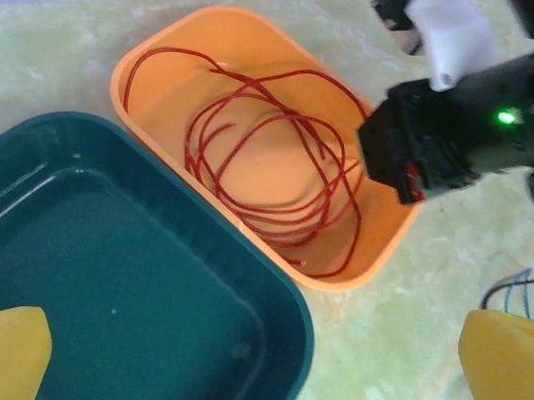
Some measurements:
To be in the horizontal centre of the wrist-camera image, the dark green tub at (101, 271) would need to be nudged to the right.
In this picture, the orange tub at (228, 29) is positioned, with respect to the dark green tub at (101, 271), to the right.
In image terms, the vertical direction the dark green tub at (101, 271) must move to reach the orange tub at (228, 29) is up.
